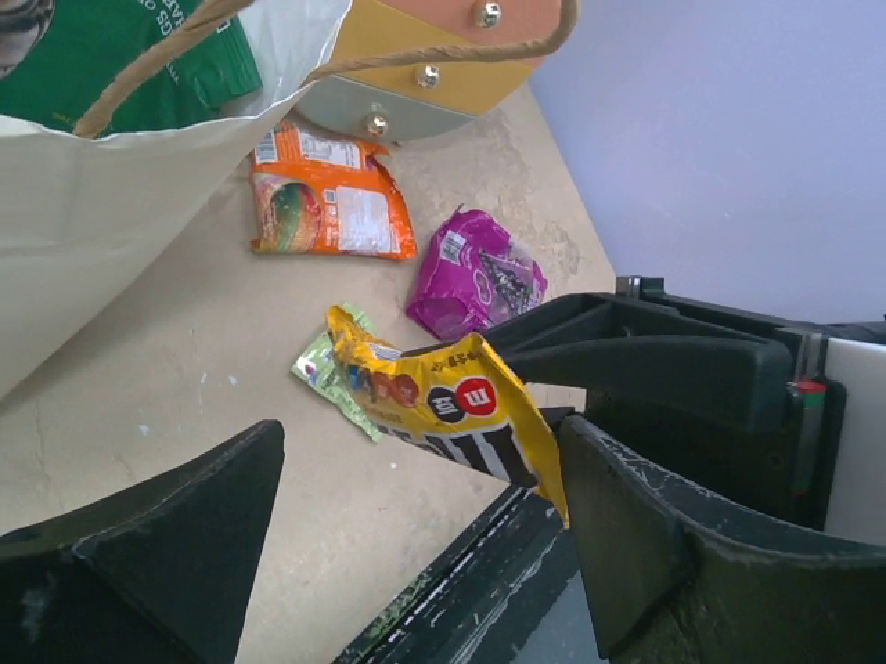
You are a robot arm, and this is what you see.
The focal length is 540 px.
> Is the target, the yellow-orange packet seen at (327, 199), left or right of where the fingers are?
Left
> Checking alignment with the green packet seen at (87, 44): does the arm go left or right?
Left
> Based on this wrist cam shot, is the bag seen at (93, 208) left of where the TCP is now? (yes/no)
Yes
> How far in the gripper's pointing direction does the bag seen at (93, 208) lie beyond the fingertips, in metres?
0.046 metres
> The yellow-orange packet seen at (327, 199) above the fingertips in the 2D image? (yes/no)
Yes
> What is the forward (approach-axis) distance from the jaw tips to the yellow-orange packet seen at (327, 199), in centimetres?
33.7 centimetres
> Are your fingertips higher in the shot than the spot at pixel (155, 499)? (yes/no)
Yes
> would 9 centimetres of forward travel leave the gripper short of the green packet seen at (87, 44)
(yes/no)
Yes
